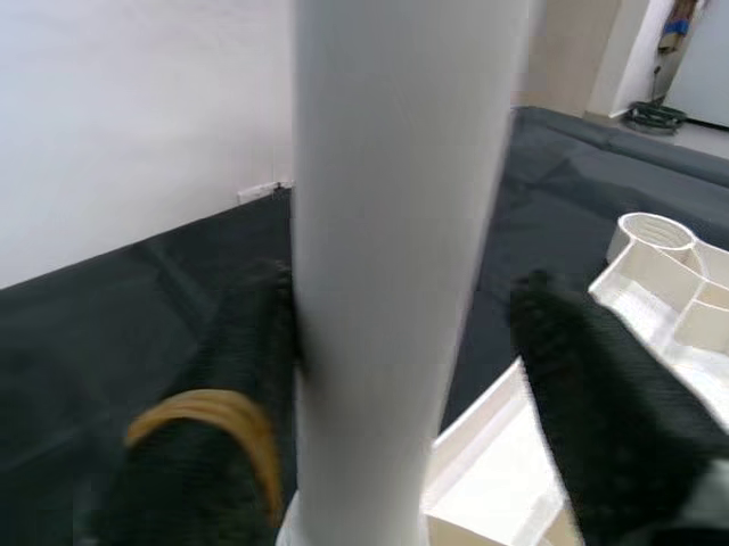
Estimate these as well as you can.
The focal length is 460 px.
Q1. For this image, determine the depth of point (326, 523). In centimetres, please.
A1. about 10.6 cm

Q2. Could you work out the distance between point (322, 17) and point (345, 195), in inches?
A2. about 1.0 in

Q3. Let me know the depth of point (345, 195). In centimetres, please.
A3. about 7.1 cm

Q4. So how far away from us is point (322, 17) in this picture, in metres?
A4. about 0.063 m

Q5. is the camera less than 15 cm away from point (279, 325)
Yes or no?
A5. yes

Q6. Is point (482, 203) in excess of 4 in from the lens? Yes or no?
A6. no

